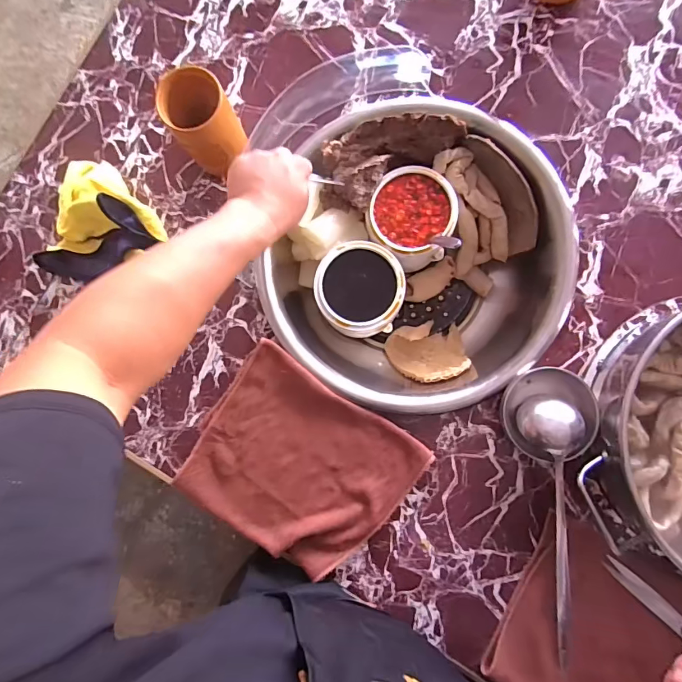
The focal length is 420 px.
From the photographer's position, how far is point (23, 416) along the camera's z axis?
0.774ft

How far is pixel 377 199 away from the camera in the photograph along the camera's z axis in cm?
59.6

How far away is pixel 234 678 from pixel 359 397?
40.2 cm

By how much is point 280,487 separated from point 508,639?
356 mm

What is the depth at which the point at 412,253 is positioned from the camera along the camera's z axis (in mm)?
591

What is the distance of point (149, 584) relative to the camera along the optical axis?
138.1 cm

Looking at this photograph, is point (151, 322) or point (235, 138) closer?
point (151, 322)

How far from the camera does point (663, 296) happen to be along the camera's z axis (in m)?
0.57

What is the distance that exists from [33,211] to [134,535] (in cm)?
118.1

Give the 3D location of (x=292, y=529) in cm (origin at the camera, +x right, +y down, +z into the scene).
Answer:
(-6.6, 25.7, 57.5)

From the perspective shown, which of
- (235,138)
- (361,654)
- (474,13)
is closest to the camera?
(361,654)

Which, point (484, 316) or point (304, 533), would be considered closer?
point (304, 533)

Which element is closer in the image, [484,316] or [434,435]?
[434,435]

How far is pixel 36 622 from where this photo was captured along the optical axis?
156mm

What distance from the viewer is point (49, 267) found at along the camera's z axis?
62.4cm

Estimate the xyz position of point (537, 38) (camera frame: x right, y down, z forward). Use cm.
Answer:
(28.2, -43.6, 60.8)

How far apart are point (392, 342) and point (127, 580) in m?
1.31

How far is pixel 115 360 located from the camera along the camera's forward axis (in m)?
0.31

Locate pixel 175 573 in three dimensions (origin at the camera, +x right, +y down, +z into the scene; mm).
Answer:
(-549, 771, 1400)

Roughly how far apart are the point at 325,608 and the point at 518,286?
517 millimetres

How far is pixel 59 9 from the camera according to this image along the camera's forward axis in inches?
64.48

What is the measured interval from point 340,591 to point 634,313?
1.773 feet

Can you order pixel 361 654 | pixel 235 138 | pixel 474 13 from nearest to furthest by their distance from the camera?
pixel 361 654
pixel 235 138
pixel 474 13
